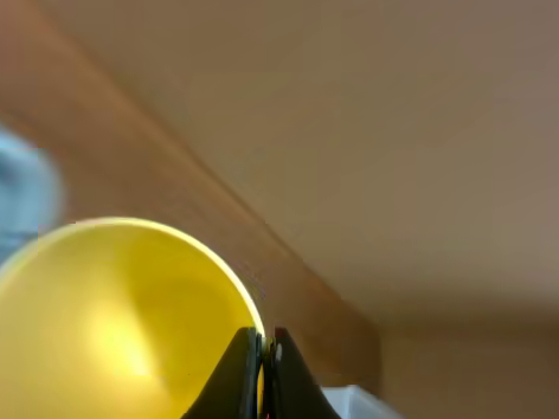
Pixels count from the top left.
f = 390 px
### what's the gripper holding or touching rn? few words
rim of a yellow cup or bowl

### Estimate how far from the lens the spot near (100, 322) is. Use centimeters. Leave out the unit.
12.3

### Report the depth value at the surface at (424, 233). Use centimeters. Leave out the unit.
52.2

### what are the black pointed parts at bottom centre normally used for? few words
gripping objects

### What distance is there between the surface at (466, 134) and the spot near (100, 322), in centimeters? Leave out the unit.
34.3

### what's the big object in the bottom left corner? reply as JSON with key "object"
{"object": "yellow cup or bowl"}

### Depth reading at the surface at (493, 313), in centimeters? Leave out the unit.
72.4

